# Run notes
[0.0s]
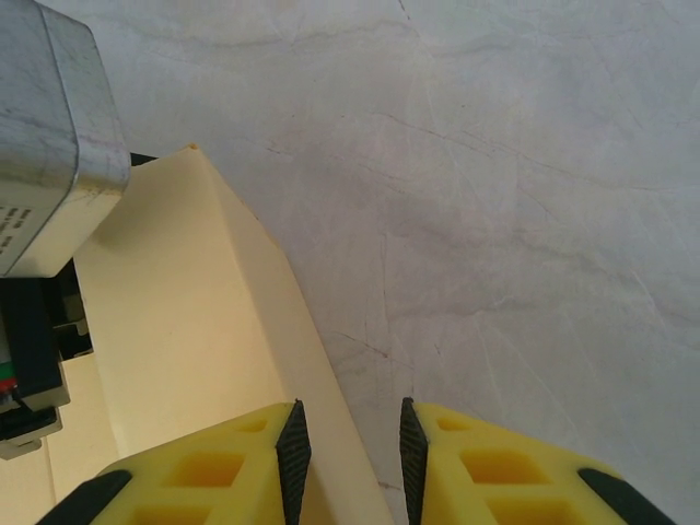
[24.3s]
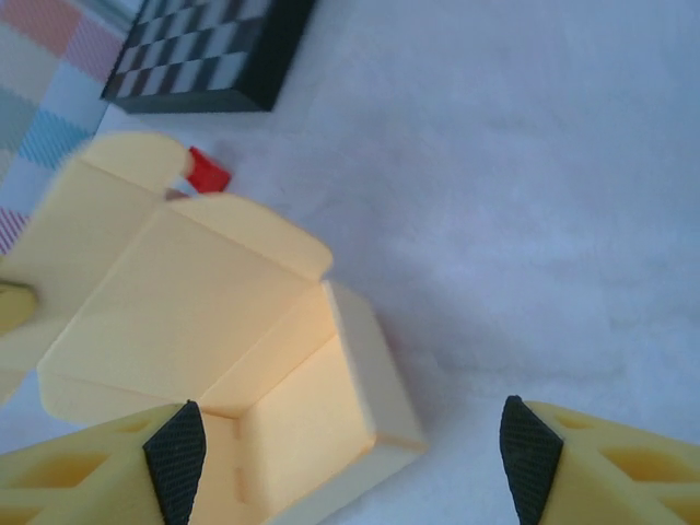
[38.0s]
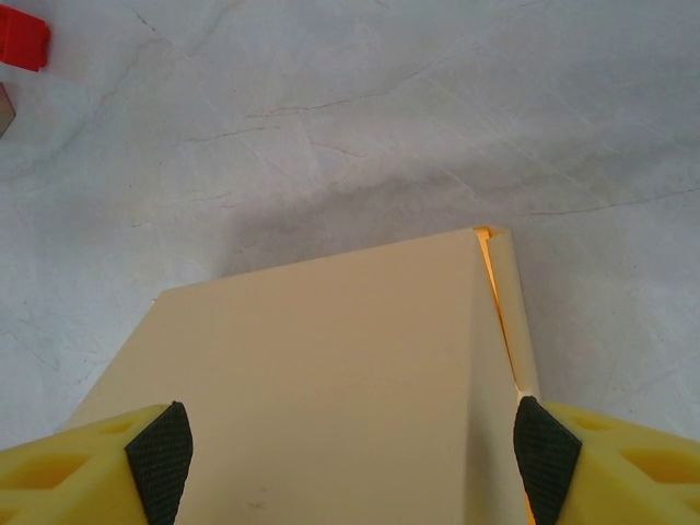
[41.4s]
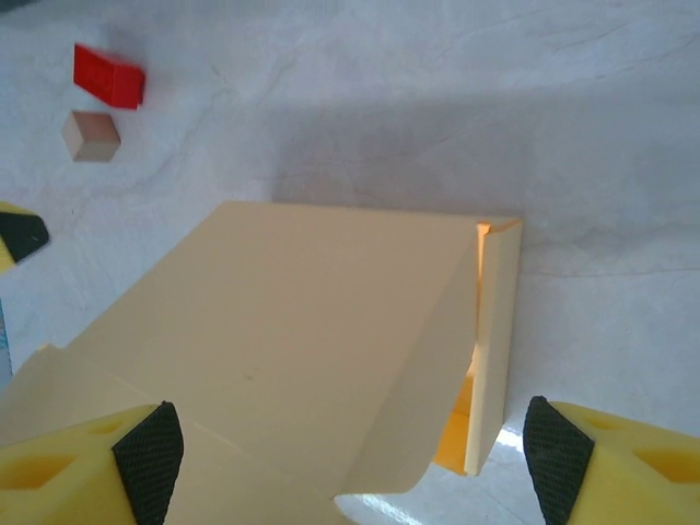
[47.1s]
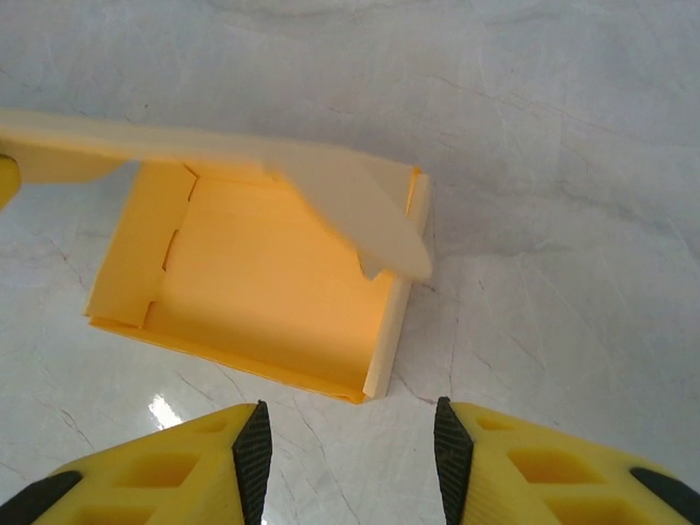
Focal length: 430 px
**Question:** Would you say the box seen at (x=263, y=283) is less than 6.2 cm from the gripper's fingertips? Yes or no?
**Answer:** no

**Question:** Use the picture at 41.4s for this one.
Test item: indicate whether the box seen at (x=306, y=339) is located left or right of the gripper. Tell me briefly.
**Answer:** left

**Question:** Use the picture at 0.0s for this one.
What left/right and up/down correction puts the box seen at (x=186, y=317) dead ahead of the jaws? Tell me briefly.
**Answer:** Move 4.3 cm left and 1.0 cm up.

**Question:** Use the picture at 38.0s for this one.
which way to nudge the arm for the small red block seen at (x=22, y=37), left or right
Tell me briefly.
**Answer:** Left.

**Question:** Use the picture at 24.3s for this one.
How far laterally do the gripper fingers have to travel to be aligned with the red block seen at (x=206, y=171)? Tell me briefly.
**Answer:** Best guess: 13.9 cm left.

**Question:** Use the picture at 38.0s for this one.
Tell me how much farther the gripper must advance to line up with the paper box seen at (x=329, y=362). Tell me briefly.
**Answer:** Around 2.7 cm forward.

